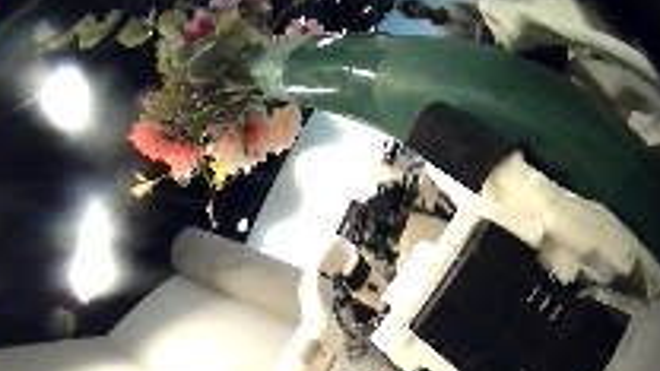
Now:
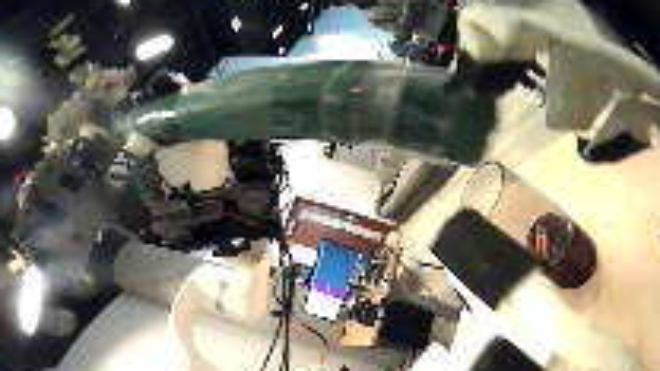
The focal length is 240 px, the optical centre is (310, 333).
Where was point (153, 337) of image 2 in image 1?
[207, 320]
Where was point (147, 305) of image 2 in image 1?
[202, 290]
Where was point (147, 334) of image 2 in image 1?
[201, 317]
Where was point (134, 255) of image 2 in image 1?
[194, 239]
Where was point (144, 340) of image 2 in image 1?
[197, 322]
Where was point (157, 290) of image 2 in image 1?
[213, 275]
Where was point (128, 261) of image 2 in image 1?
[187, 244]
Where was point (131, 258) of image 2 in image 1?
[190, 242]
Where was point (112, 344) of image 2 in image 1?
[165, 322]
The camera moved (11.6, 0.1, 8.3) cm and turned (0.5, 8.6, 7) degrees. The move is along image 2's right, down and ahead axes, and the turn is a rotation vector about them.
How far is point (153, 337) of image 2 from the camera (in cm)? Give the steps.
Match in image 1: (207, 320)
Lens distortion: too large to triangulate
Estimated depth ≈ 218.1 cm
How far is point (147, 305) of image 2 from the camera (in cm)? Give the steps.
Match in image 1: (202, 290)
Lens distortion: too large to triangulate
Estimated depth ≈ 250.3 cm
